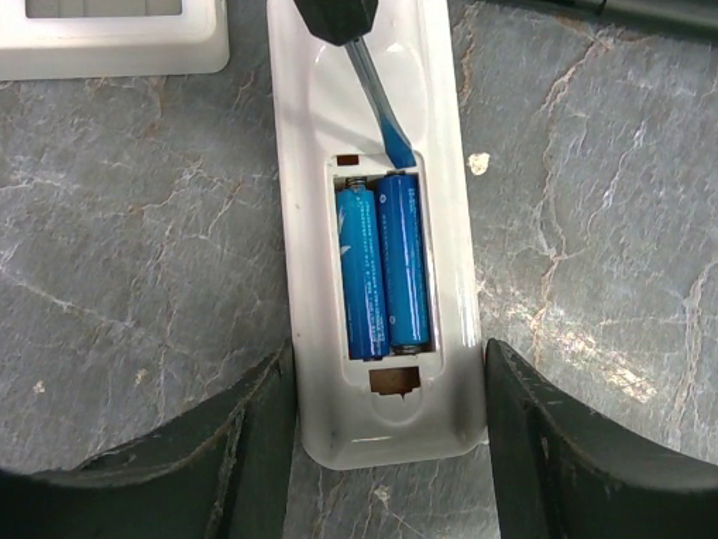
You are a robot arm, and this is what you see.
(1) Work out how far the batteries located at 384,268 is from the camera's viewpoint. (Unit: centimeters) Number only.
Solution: 13.9
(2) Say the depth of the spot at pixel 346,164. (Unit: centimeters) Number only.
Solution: 14.0
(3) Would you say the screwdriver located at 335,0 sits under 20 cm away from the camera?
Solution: yes
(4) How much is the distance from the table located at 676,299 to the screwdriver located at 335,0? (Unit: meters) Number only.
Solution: 0.131
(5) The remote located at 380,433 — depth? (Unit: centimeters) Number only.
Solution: 13.4
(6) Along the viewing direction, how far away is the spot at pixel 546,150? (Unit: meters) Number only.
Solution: 0.162
